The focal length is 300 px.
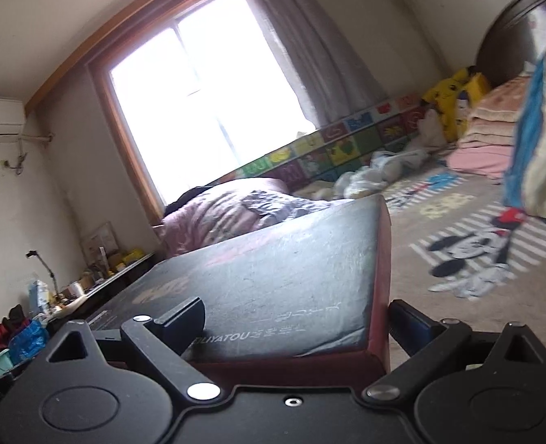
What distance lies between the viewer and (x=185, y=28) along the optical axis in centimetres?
185.7

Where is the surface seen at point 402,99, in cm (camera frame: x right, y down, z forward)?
(78.8, -76.8, 165.0)

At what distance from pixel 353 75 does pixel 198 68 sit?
1.053 m

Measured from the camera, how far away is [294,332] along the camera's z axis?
10.3cm

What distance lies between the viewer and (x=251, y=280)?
0.154m

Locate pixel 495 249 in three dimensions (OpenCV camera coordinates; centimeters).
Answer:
(37.6, 4.5, 41.3)

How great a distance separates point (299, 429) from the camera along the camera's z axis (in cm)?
4.5

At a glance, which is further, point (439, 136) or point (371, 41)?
point (371, 41)

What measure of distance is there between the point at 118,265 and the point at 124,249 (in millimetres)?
179

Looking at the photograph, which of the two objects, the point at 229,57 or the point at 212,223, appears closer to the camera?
the point at 212,223

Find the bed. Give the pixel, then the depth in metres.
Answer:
(497,296), 0.317 metres

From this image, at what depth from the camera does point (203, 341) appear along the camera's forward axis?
11.8cm

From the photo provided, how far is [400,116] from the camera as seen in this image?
1683 mm

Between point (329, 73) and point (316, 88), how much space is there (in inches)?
4.96

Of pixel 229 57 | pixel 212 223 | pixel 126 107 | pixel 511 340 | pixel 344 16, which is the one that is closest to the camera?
pixel 511 340

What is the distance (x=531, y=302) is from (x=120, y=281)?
2447mm

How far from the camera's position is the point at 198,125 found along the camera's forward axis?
196.7 cm

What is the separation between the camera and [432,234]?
2.022ft
